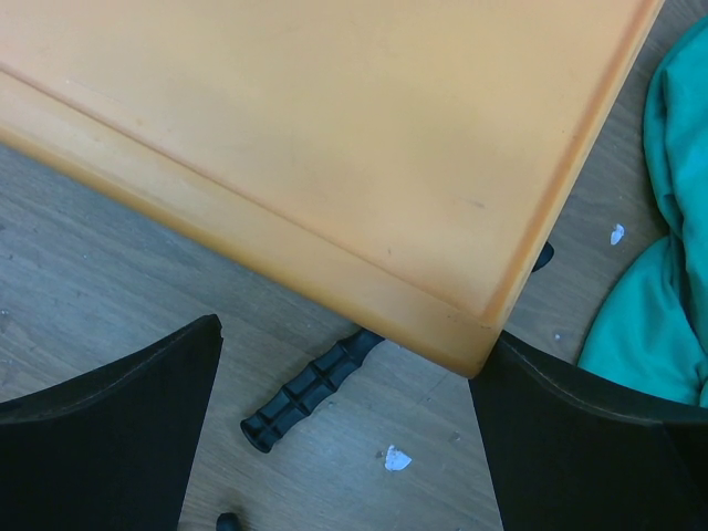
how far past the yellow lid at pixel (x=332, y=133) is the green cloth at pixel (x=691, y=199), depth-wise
Around 13.6 cm.
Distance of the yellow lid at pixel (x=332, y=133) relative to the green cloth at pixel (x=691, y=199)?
Around 23.9 cm.
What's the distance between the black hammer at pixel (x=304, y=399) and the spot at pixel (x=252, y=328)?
Around 5.1 cm.
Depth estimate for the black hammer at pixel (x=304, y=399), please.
Around 24.5 cm.
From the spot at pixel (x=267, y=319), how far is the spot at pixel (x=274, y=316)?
Around 0.5 cm.
